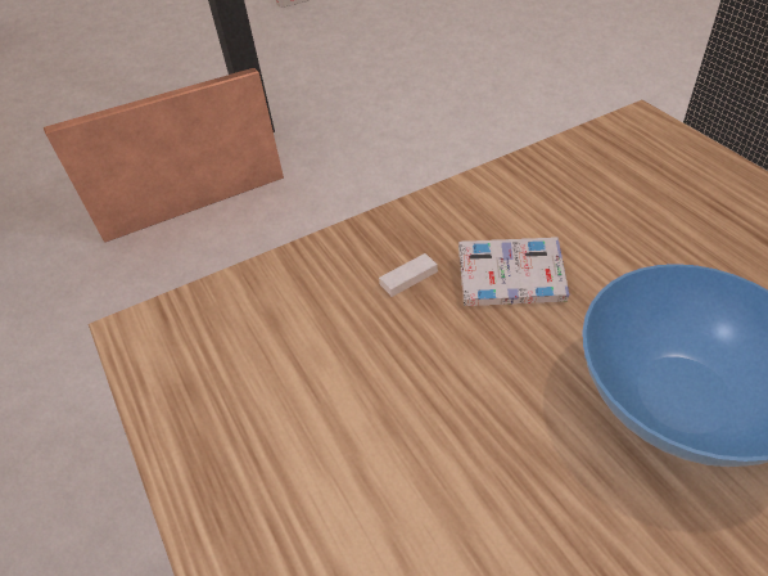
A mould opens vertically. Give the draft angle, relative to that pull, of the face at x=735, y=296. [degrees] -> 22 deg
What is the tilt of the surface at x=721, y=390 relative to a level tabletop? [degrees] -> 0 deg
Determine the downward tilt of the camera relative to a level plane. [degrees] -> 46 deg
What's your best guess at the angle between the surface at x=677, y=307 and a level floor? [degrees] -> 53 deg
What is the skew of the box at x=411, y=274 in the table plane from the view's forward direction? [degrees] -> 61 deg
